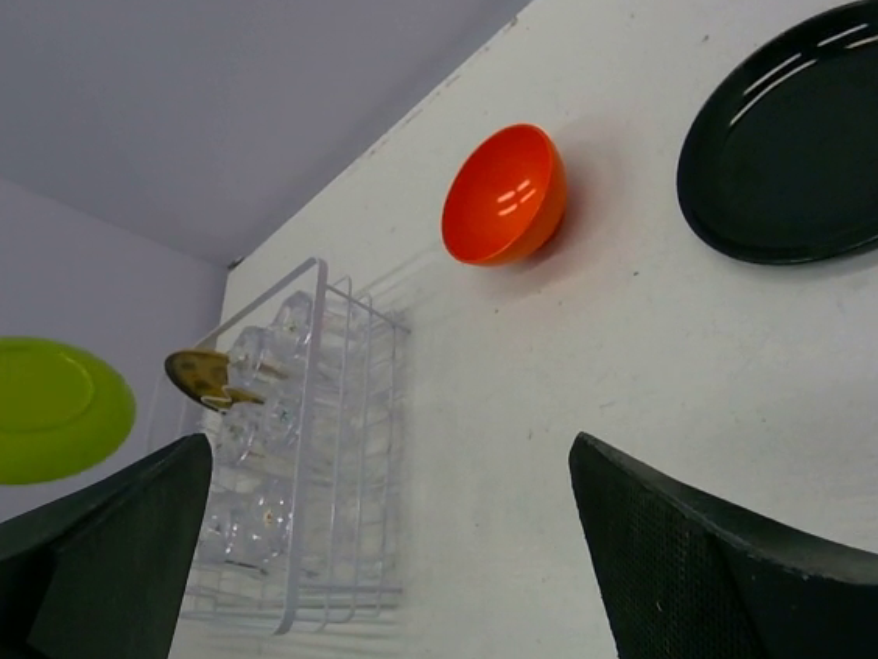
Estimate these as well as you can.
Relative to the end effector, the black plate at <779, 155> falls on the right.
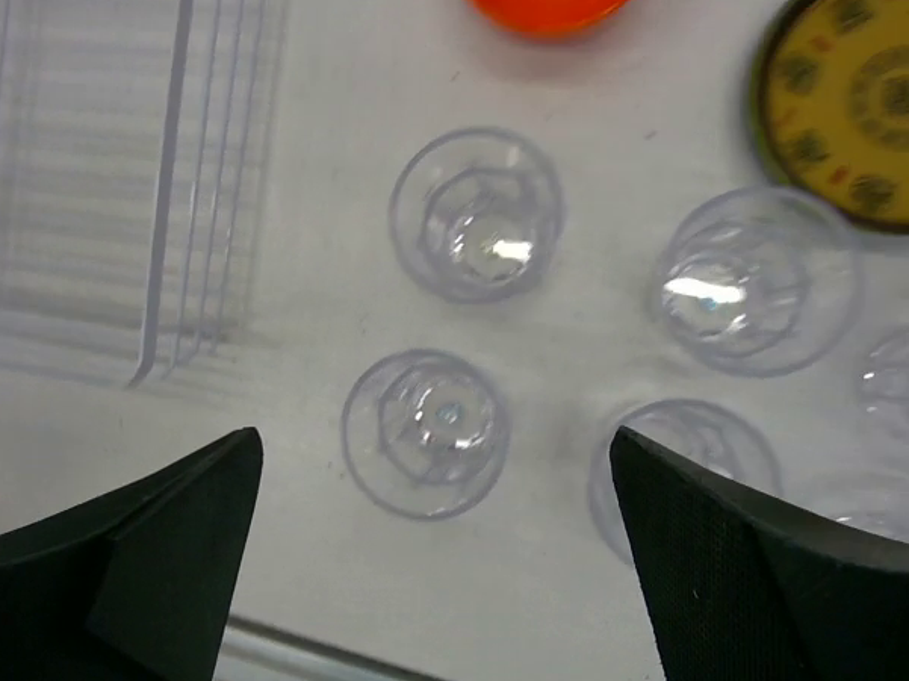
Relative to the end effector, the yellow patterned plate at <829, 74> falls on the right.
